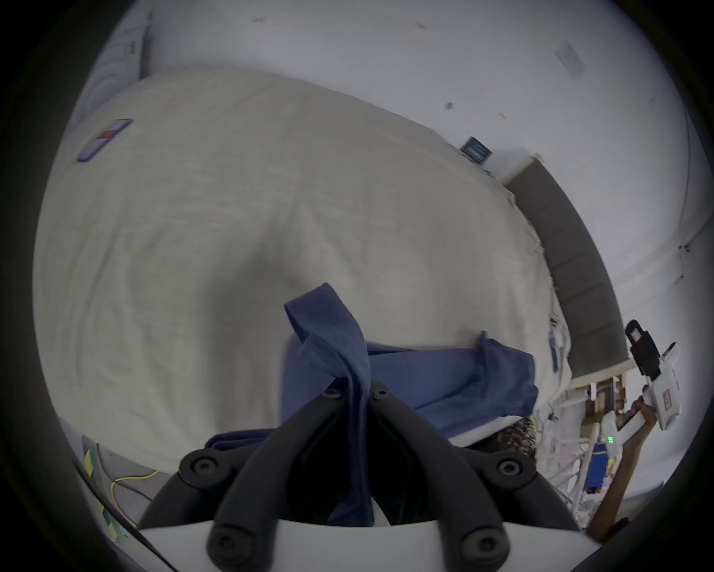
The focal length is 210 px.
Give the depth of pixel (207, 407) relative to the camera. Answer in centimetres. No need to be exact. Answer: About 17 centimetres from the camera.
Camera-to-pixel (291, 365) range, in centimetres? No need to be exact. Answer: About 23 centimetres from the camera.
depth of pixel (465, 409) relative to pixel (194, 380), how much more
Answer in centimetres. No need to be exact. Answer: 12 centimetres.
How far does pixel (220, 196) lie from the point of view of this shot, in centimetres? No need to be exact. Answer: Approximately 26 centimetres.
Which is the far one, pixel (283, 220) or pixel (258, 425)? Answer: Pixel (283, 220) is further away.
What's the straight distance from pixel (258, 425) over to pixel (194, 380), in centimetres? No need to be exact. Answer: approx 8 centimetres
